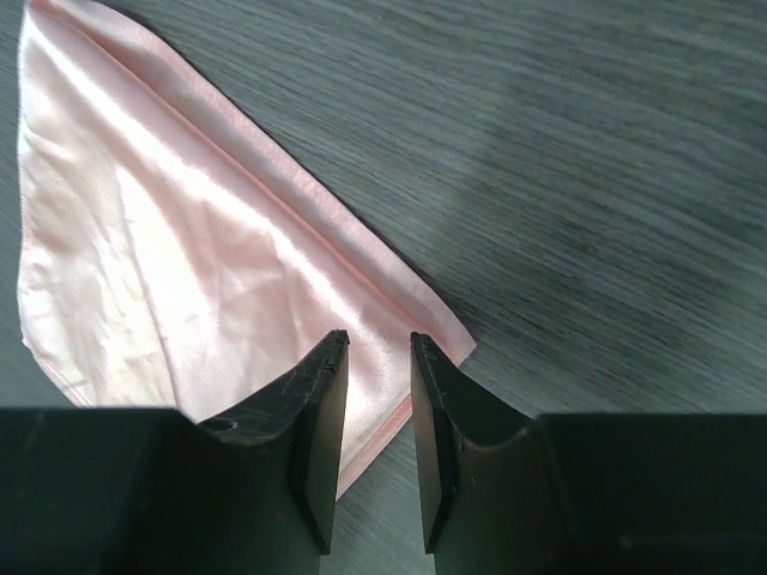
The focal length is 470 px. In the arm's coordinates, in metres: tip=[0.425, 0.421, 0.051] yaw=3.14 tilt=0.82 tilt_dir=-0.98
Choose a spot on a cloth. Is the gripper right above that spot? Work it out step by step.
Cloth: at (189, 262)
Where the gripper would land: (413, 323)
Offset right in the image: about -0.114 m
Offset up in the image: about 0.013 m
Image right, in the arm's axes = (cos(yaw), sin(yaw)) = (cos(3.14), sin(3.14)) = (-1.000, 0.002)
Image up, in the arm's axes = (-sin(yaw), cos(yaw)) = (-0.002, -1.000)
Move = offset right * image right + offset up * image up = -0.114 * (-1.000, 0.002) + 0.013 * (-0.002, -1.000) = (0.114, -0.013) m
New position = tip + move = (0.425, 0.421) + (0.114, -0.013) = (0.539, 0.408) m
Length of the move = sqrt(0.114^2 + (-0.013)^2) = 0.115 m
Lined up (within 0.02 m)? 0.115 >= 0.02, so no
